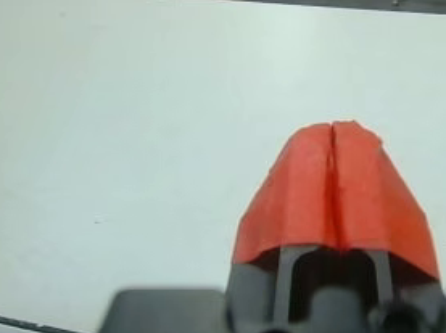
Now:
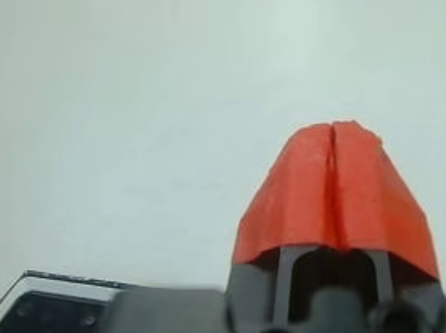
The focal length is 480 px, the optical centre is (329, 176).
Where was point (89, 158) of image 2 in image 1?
[59, 185]
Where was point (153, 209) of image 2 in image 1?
[121, 246]
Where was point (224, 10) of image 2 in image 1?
[212, 33]
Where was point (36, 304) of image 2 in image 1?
out of view
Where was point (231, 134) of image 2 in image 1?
[208, 167]
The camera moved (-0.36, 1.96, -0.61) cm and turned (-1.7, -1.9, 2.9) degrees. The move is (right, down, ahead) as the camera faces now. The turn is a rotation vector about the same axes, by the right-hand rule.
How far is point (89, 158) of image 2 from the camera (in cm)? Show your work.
In image 1: (59, 185)
Lens distortion: small
With the camera's turn undone = (59, 185) rotated by (1.7, 1.9, -2.9) degrees = (80, 184)
Disparity in y = 184 - 158 = 26 px
Pixels from centre = 184 - 176 = 8 px
Depth = (focal length * move down - pixels from centre * move ahead) / disparity = (480 * 1.96 - 8 * (-0.61)) / 26 = (940.8 - (-4.88)) / 26 = 945.68 / 26 = 36.4 cm
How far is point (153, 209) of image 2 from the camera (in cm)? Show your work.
In image 1: (121, 246)
Lens distortion: small
With the camera's turn undone = (121, 246) rotated by (1.7, 1.9, -2.9) degrees = (144, 241)
Disparity in y = 241 - 209 = 32 px
Pixels from centre = 241 - 176 = 65 px
Depth = (focal length * move down - pixels from centre * move ahead) / disparity = (480 * 1.96 - 65 * (-0.61)) / 32 = (940.8 - (-39.65)) / 32 = 980.45 / 32 = 30.6 cm
